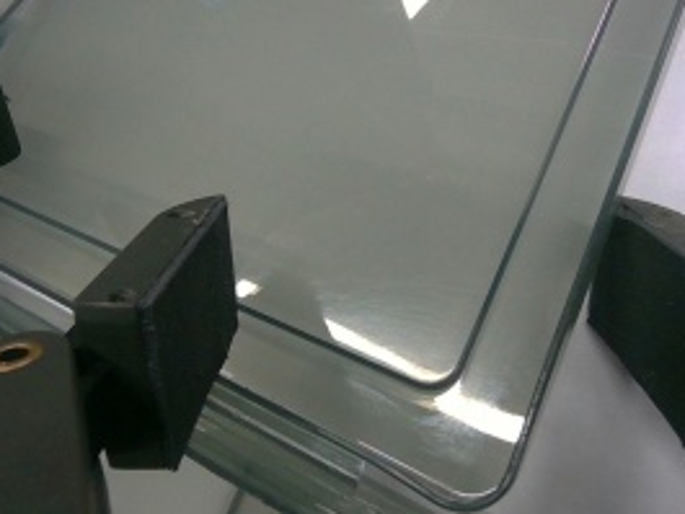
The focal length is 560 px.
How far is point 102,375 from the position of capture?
68mm

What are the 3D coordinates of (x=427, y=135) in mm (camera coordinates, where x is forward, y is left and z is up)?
(117, -18, 26)

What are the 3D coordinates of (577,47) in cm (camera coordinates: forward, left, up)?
(11.5, -5.0, 4.4)

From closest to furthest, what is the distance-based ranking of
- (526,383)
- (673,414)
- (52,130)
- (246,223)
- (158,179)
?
(673,414) < (526,383) < (246,223) < (158,179) < (52,130)

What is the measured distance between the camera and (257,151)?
12.4 cm

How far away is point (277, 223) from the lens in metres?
0.112

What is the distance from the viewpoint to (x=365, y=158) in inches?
4.67

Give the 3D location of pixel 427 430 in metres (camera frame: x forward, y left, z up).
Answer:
(0.090, -0.014, -0.028)

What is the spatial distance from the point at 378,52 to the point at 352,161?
0.102 feet

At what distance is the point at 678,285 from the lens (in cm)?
7.2

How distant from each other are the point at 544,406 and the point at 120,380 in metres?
0.072

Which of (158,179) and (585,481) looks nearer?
(585,481)

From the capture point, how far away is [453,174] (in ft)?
0.365

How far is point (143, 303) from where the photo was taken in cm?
6.6

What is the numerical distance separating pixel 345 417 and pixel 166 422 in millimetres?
33

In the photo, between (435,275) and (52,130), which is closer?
(435,275)

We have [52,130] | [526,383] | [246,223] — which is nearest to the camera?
[526,383]

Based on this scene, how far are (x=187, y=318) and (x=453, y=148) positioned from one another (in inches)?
2.55

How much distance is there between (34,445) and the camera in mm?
54

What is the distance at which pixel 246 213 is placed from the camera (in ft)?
0.382

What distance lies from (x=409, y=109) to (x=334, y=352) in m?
0.057

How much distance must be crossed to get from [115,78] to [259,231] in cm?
8.6
